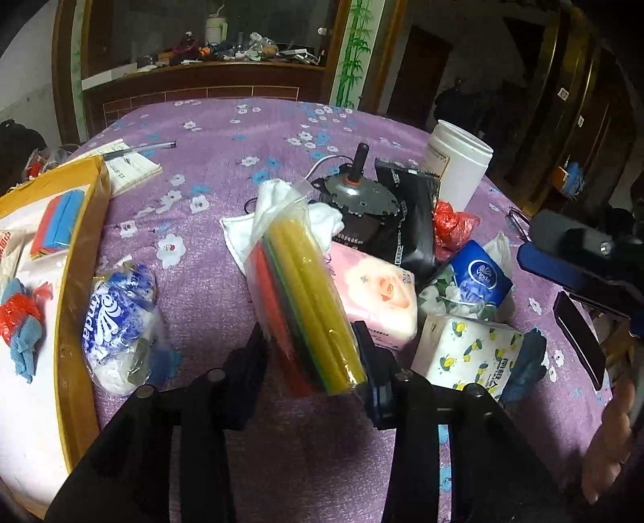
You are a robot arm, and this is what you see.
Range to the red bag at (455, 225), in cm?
roughly 21.6cm
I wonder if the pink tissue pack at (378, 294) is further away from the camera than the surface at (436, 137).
no
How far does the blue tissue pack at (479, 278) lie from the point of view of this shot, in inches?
roughly 5.8in
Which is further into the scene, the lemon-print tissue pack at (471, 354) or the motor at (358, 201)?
the motor
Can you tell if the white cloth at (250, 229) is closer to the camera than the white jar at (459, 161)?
yes
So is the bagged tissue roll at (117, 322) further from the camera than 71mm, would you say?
yes
